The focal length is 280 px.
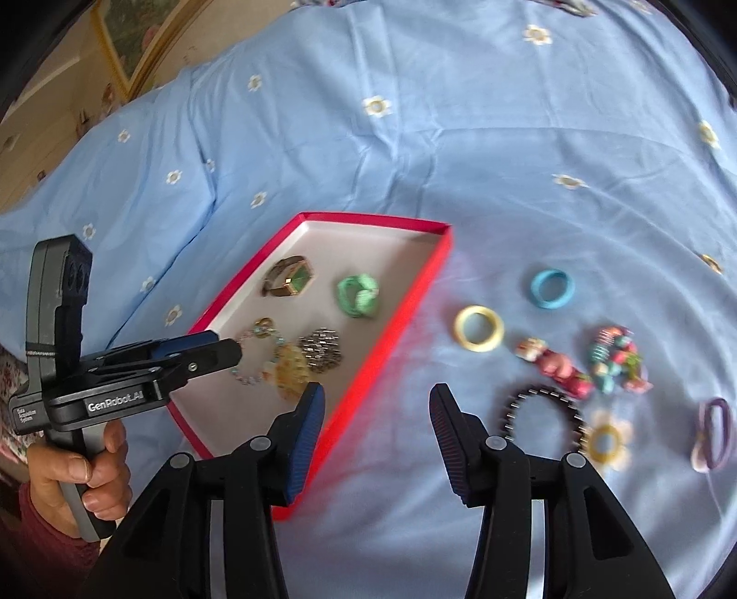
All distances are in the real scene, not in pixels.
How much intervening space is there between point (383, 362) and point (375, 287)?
0.07 meters

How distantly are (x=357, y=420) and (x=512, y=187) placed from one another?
1.009 feet

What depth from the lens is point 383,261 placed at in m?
0.28

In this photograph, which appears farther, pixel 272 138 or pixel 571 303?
pixel 272 138

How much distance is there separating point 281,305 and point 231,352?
125 millimetres

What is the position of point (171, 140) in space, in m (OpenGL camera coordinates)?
(-0.605, 0.522, -0.559)

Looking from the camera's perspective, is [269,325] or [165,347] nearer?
[165,347]

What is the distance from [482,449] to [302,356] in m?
0.17

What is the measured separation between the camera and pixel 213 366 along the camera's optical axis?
0.16m

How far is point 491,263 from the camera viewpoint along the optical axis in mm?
243

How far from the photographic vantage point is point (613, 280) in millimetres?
171

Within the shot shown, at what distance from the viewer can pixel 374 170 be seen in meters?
0.43

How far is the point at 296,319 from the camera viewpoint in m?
0.27

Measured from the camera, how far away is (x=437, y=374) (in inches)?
7.44

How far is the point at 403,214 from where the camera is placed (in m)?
0.35

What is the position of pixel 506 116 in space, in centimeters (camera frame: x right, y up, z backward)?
(20.3, 30.4, -31.9)

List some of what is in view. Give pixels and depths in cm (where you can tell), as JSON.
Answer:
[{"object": "yellow hair clip", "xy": [291, 368], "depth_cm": 20.5}, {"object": "red-rimmed tray", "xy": [406, 295]}, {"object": "dark bead bracelet", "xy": [544, 414]}, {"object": "yellow ring", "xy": [478, 328]}, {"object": "blue ring", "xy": [551, 288]}, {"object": "purple hair tie", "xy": [712, 428]}]

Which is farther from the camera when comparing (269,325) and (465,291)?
(269,325)
